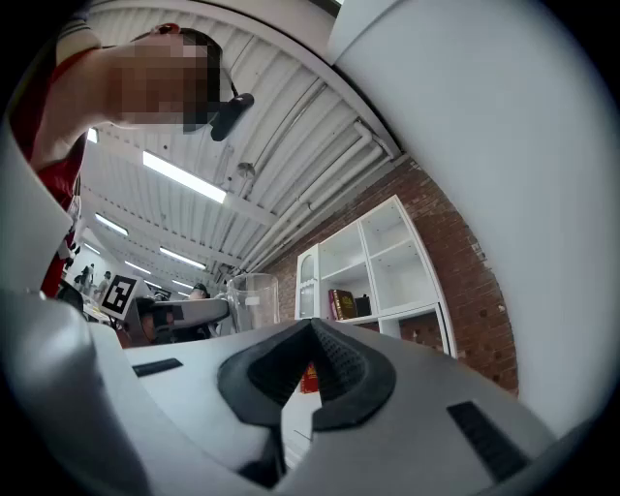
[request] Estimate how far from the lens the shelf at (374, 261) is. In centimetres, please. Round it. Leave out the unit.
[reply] 83
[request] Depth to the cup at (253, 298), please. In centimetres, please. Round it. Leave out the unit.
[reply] 18
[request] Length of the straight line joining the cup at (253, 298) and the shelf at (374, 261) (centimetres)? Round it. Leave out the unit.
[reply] 79
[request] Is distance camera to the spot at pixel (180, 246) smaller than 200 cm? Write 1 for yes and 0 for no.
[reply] 0
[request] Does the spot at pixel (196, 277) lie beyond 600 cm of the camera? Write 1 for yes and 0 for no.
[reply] 0
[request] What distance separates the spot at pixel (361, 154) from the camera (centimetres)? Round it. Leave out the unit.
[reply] 130
